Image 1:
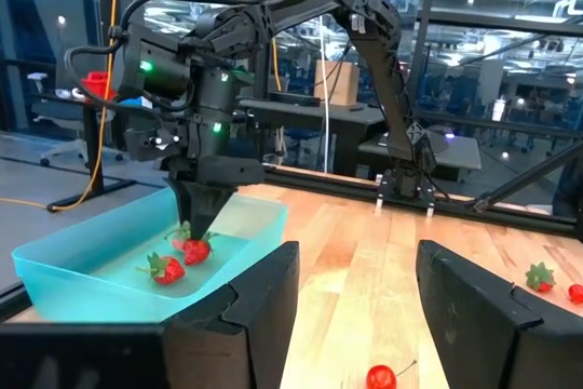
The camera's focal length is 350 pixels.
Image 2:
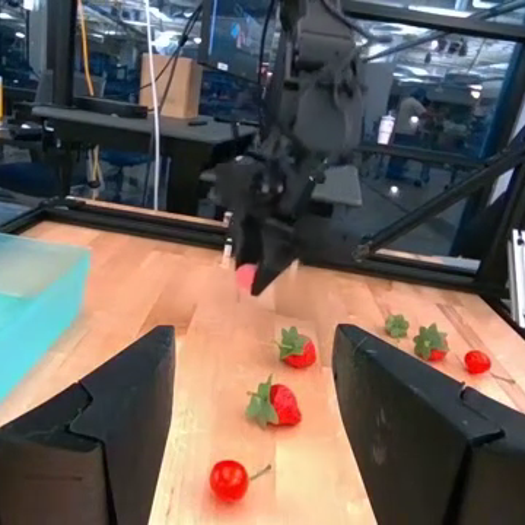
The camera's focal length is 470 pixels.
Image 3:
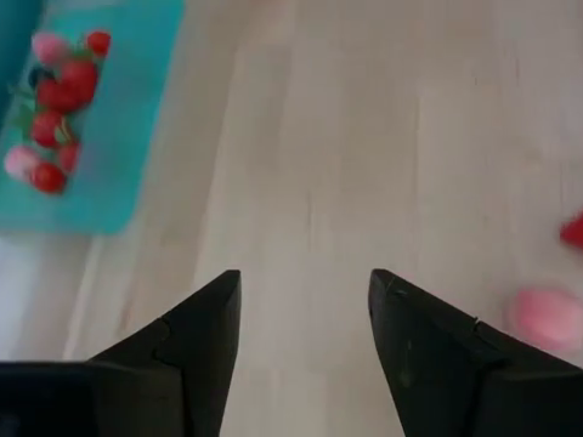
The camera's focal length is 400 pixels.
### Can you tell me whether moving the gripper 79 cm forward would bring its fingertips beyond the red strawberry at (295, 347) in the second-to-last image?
yes

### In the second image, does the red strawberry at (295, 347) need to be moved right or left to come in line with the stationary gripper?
left

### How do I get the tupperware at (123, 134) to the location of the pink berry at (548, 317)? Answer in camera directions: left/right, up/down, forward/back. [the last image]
right: 22.6 cm, down: 10.5 cm, back: 11.1 cm

